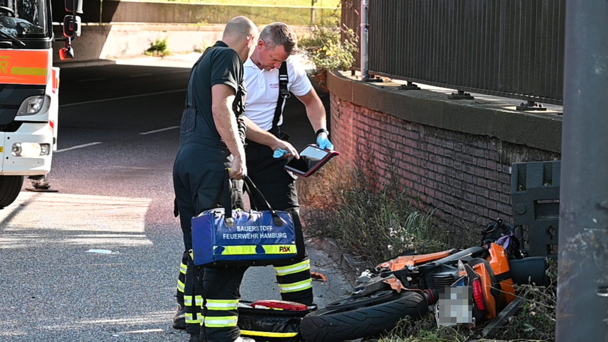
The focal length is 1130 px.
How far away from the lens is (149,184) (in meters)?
13.4

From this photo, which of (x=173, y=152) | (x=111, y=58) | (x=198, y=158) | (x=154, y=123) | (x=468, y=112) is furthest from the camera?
(x=111, y=58)

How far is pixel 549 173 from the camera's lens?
6.50 meters

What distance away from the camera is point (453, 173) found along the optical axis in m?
8.48

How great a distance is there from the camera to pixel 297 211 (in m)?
7.09

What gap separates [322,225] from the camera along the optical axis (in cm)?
989

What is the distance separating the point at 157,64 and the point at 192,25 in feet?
38.0

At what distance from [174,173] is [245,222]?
2.07 ft

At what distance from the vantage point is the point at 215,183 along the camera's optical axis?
6.31 metres

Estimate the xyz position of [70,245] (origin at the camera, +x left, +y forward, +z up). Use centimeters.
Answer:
(196, 942, -63)

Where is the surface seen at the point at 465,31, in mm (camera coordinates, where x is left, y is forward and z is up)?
(-1311, 9195, 1132)

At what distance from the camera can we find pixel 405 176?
9.50 meters

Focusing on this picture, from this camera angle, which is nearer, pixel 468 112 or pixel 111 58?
pixel 468 112

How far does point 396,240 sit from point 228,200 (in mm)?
1931

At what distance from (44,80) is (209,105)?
4.85m

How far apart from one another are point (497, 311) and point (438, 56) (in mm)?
4016

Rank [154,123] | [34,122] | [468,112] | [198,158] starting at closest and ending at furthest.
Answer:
1. [198,158]
2. [468,112]
3. [34,122]
4. [154,123]

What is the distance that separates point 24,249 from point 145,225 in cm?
161

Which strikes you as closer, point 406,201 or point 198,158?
point 198,158

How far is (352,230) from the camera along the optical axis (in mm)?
8890

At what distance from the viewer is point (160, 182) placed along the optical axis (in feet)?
44.7

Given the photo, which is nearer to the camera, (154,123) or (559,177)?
(559,177)

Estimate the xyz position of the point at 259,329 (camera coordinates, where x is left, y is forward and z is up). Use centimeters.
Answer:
(26, 648, -91)
